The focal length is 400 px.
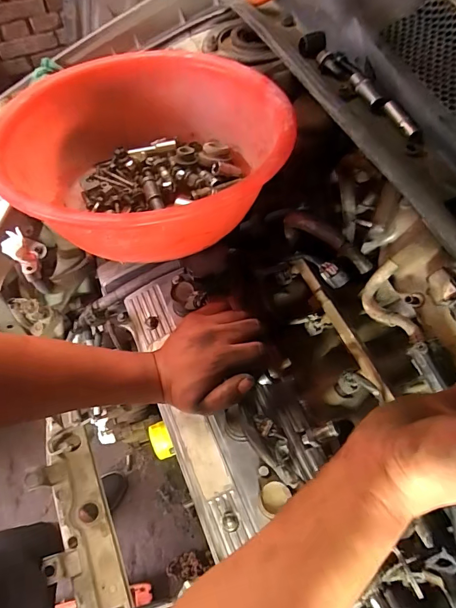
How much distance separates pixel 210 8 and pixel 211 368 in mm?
577

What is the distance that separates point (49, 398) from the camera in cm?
35.0

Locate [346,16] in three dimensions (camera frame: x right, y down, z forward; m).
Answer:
(0.122, -0.296, 0.447)

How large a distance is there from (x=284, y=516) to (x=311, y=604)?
5.7 centimetres

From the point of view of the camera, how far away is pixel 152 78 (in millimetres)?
601

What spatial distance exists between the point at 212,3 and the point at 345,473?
2.285 feet

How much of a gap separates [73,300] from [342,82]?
21.73 inches

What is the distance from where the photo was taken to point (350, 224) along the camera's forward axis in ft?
2.062

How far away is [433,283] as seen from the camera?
17.99 inches

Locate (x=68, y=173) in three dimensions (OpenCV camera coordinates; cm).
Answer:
(-24.1, -19.5, 61.2)

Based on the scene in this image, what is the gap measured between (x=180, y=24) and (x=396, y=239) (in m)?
0.473

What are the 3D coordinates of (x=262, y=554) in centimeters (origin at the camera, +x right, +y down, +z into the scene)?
(2.3, 17.2, 26.5)

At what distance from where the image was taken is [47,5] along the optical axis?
5.292 ft

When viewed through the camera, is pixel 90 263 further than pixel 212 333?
Yes

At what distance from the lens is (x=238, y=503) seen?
415 millimetres

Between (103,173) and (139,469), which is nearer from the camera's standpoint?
(103,173)

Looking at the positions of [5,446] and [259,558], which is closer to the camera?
[259,558]

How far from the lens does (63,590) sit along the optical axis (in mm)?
1106

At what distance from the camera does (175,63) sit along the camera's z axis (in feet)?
1.962

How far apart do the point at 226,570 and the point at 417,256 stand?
0.391 meters

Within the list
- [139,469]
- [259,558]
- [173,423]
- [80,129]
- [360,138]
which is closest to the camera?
[259,558]

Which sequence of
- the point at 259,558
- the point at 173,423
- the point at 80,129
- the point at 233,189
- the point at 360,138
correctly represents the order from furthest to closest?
the point at 80,129, the point at 173,423, the point at 233,189, the point at 360,138, the point at 259,558

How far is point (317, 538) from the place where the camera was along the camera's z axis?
0.853 ft
